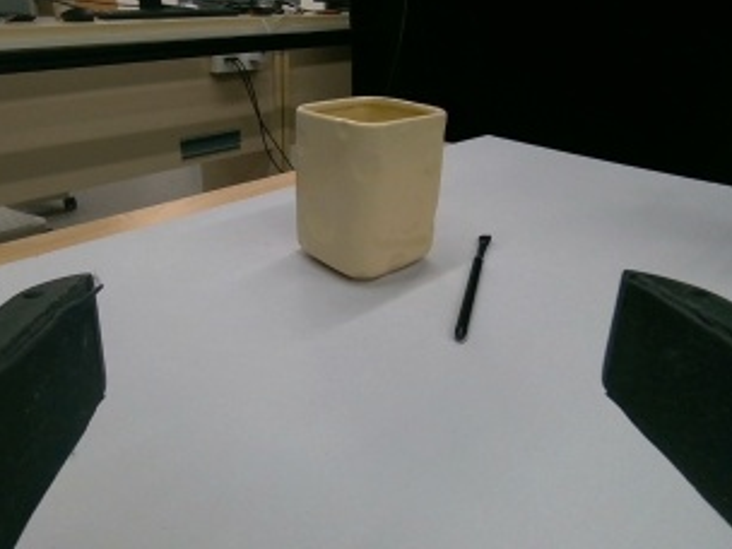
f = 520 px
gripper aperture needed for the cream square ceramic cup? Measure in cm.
9.7 cm
